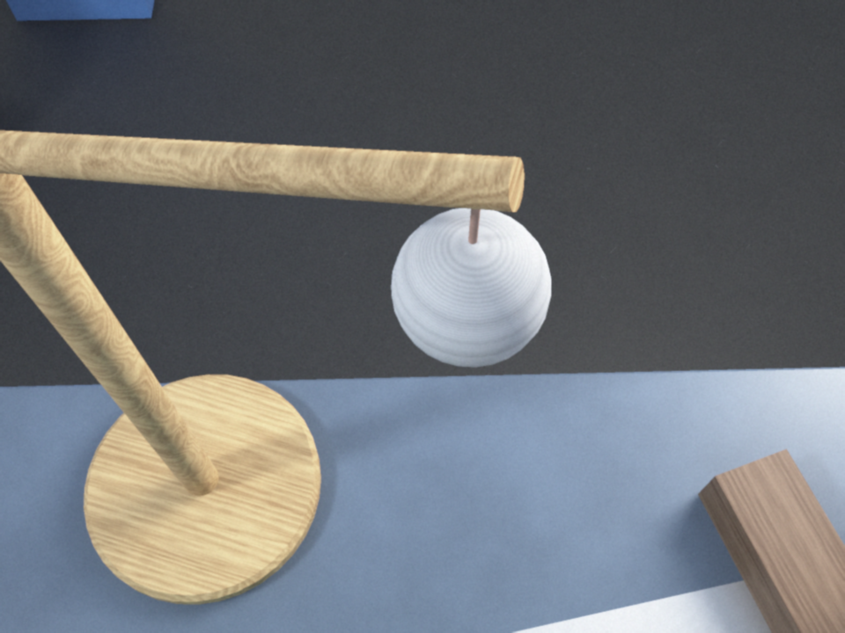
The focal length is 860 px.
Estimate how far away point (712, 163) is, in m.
1.620
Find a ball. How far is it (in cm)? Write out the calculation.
Pixel: (471, 288)
Edge pixels: (392, 287), (550, 287)
Apparent size = 550 - 392 = 158 px
True size ≈ 3.8 cm
Depth = focal length · true size / apparent size = 860 · 3.8 / 158 = 20.7 cm
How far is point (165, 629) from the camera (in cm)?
45.9
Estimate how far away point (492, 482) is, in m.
0.498
